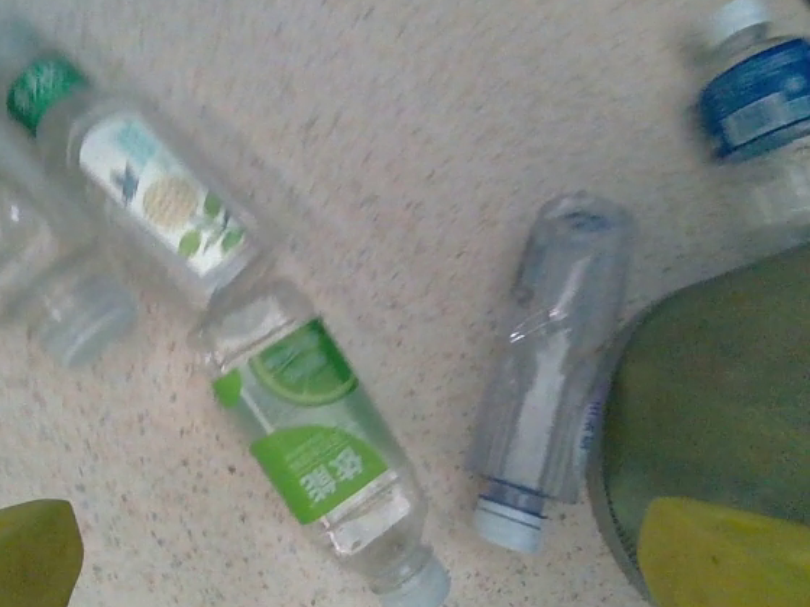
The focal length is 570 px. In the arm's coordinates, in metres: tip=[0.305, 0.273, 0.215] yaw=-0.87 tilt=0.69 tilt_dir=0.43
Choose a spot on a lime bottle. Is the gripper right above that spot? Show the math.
Lime bottle: pixel (323, 444)
Spot straight below the gripper: (281, 472)
Offset right in the image ≈ 0.016 m
Offset up in the image ≈ 0.011 m
Image right, in the arm's axes = (cos(yaw), sin(yaw)) = (cos(-0.87), sin(-0.87)) = (0.645, -0.764)
Image up, in the arm's axes = (-sin(yaw), cos(yaw)) = (0.764, 0.645)
Move = offset right × image right + offset up × image up = 0.016 × (0.645, -0.764) + 0.011 × (0.764, 0.645) = (0.019, -0.005) m
New position = tip + move = (0.305, 0.273) + (0.019, -0.005) = (0.324, 0.268) m
Length of the move = √(0.019² + (-0.005)²) = 0.01965 m
Lined up (within 0.02 m)? 0.01965 < 0.02, so yes
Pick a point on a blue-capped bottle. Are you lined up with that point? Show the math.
Blue-capped bottle: pixel (754, 101)
Spot straight below the gripper: (281, 472)
Offset right in the image ≈ 0.269 m
Offset up in the image ≈ 0.201 m
Image right, in the arm's axes = (cos(yaw), sin(yaw)) = (cos(-0.87), sin(-0.87)) = (0.645, -0.764)
Image up, in the arm's axes = (-sin(yaw), cos(yaw)) = (0.764, 0.645)
Move = offset right × image right + offset up × image up = 0.269 × (0.645, -0.764) + 0.201 × (0.764, 0.645) = (0.327, -0.076) m
New position = tip + move = (0.305, 0.273) + (0.327, -0.076) = (0.632, 0.197) m
Length of the move = √(0.327² + (-0.076)²) = 0.336 m
Lined up (within 0.02 m)? 0.336 ≥ 0.02, so no
